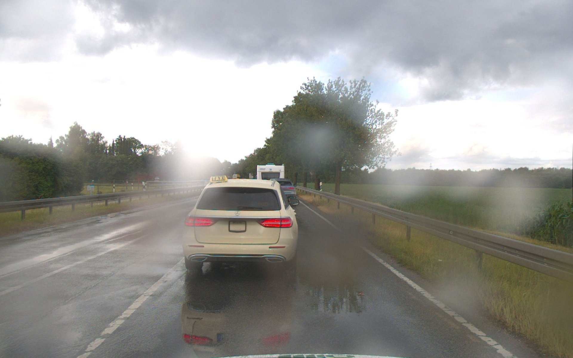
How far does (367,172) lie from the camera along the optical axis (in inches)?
1671

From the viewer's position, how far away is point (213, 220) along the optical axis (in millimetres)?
6957

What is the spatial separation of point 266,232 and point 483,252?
11.7 ft

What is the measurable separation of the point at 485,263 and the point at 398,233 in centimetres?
492

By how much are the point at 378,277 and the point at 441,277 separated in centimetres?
97

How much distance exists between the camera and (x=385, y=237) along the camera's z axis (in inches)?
471

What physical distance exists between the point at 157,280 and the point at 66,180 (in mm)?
41797

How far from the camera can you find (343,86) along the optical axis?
47874mm

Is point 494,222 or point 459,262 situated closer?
point 459,262

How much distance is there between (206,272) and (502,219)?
19233 millimetres

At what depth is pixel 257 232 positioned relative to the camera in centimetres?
695

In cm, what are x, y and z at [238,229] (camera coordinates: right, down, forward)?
(-76, 73, 697)

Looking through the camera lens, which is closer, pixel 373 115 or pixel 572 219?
pixel 572 219

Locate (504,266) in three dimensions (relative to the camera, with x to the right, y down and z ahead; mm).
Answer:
(3638, 1474, 8226)

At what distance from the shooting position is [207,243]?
22.8 ft

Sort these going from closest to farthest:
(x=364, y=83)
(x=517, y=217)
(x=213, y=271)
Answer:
(x=213, y=271) < (x=517, y=217) < (x=364, y=83)

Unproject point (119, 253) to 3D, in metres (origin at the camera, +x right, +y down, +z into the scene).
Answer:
(-3.51, 1.50, 9.85)

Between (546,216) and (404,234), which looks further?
(546,216)

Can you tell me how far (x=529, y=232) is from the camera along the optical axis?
21045 millimetres

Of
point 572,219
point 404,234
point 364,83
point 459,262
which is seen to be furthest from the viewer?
point 364,83

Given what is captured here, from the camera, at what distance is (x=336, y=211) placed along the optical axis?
20.7 m

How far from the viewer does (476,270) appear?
24.5 ft

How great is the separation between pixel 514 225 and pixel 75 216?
1840cm
